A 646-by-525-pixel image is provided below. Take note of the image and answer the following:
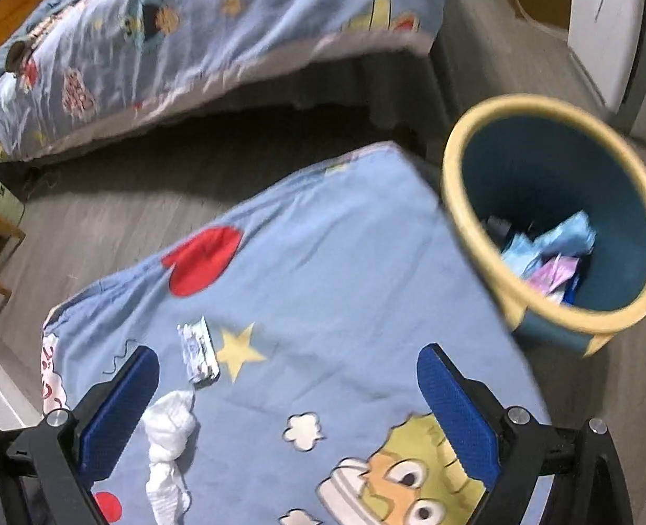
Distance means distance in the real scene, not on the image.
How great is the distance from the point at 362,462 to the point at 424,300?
0.13 m

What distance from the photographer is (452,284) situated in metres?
0.24

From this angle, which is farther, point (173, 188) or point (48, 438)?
point (173, 188)

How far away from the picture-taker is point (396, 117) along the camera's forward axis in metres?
0.47

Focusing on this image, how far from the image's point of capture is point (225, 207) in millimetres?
658

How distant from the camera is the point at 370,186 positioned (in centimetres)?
29.7

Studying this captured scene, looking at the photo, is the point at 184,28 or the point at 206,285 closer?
the point at 206,285

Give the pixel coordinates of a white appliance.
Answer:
(617, 8)

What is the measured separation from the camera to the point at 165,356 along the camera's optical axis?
27.3cm

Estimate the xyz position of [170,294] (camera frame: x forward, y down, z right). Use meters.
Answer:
(0.297, 0.032, -0.152)

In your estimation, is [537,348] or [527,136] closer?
[537,348]

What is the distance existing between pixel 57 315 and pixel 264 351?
30.8 cm

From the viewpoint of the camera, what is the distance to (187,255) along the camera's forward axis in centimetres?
30.1

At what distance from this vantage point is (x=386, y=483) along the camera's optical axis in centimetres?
19.1

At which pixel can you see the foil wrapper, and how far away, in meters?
[199, 351], 0.263 meters

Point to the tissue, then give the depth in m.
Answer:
(169, 454), 0.207 m

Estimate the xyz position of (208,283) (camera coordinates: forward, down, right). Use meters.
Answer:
(0.296, 0.020, -0.110)

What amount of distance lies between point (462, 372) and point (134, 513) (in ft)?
1.07

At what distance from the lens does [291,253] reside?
290 mm

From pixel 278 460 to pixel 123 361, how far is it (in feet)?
0.64
